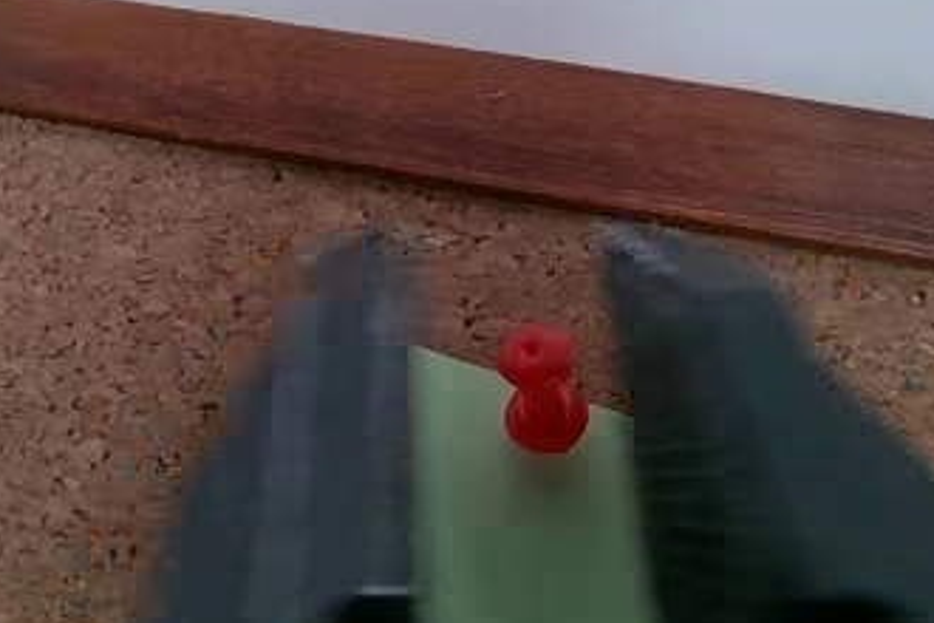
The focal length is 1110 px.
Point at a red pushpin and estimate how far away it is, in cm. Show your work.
Pixel: (547, 414)
Edge pixels: (535, 323), (550, 452)
Span in pixels = √((550 - 535)² + (452 - 323)²) = 130 px
Real span ≈ 1.3 cm
Depth = focal length × real span / span in pixels = 1110 × 1.3 / 130 = 11.1 cm
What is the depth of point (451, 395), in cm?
11.5
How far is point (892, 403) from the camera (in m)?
0.11
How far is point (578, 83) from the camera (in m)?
0.14
